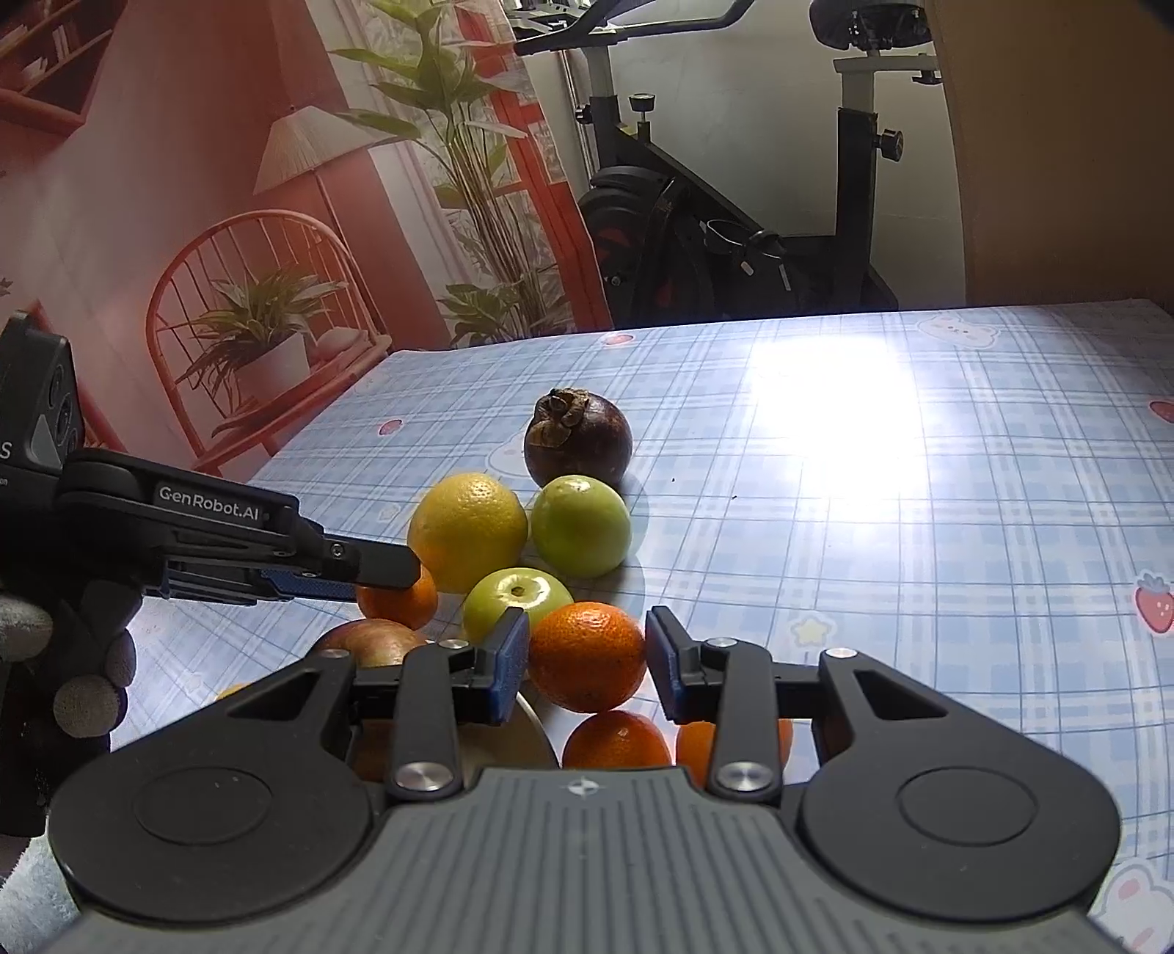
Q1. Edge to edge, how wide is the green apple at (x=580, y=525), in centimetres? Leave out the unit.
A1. 4.5

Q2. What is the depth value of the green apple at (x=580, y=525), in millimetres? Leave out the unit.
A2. 241

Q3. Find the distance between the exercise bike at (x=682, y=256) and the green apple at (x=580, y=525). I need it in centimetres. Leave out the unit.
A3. 102.3

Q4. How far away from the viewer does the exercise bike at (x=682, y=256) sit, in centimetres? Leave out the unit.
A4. 110.0

